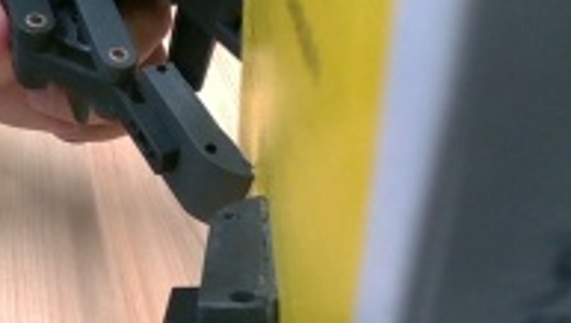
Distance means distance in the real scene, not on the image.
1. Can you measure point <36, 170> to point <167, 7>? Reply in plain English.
The real-world distance between point <36, 170> and point <167, 7> is approximately 14.6 cm.
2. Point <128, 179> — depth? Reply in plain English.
The camera is separated from point <128, 179> by 32.5 cm.
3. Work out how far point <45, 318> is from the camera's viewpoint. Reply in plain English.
The camera's distance to point <45, 318> comes out to 24.3 cm.
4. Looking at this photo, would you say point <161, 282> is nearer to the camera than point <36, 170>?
Yes
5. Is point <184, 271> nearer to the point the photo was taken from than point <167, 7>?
No
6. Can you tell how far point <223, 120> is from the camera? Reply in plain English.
The distance from the camera to point <223, 120> is 38.3 cm.
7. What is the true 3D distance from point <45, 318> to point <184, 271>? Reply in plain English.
The distance from point <45, 318> to point <184, 271> is 6.0 cm.
